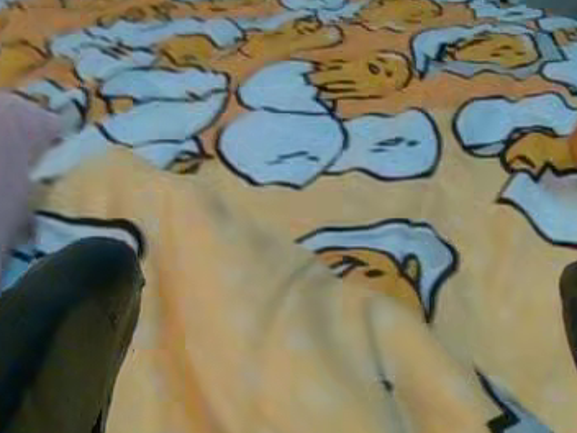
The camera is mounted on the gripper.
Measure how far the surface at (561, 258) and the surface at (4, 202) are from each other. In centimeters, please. 32 cm.
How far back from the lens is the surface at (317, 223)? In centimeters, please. 45 cm.
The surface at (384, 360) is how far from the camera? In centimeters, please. 29 cm.
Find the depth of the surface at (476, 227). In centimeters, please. 45 cm.
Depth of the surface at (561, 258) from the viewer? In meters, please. 0.42 m.
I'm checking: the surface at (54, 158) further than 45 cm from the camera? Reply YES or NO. YES.
